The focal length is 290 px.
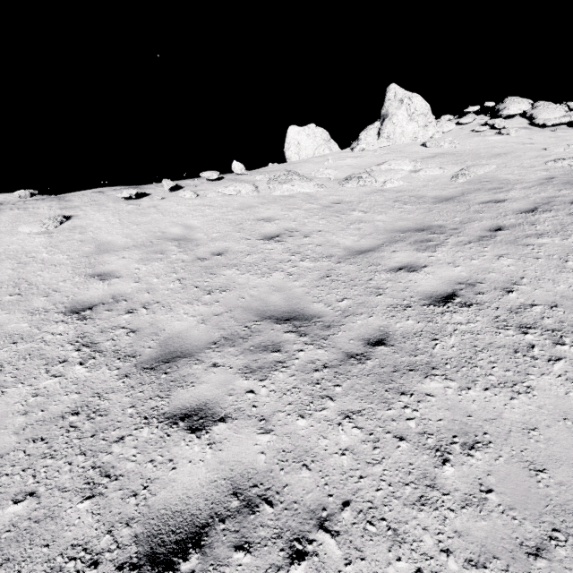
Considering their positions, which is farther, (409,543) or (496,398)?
(496,398)

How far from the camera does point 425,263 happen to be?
5.14 metres

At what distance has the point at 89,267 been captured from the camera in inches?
238

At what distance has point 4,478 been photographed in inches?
101

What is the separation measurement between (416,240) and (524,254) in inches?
71.3

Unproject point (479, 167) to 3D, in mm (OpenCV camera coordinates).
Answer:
(6398, -3934, 9500)

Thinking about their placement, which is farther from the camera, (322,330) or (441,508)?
(322,330)

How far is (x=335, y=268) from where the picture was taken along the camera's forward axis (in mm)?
5625

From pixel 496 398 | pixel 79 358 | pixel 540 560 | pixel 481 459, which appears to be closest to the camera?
pixel 540 560

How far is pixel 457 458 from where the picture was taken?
229cm

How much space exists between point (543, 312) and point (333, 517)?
3.56m

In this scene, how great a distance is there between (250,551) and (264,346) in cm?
212

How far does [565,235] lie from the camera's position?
5.09 metres

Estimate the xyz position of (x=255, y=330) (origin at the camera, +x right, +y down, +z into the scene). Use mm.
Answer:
(-450, 645, 4172)

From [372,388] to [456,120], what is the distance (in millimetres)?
17787

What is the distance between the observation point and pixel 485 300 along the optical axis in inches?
157

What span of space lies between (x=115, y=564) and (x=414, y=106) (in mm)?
16511

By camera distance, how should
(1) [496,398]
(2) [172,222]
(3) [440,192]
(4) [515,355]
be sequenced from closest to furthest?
(1) [496,398], (4) [515,355], (2) [172,222], (3) [440,192]

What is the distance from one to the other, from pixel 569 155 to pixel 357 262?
29.2 ft

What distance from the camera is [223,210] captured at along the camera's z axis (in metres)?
8.65

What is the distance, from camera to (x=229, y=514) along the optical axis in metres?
2.13

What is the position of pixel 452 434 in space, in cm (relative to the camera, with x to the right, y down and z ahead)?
(143, 128, 247)
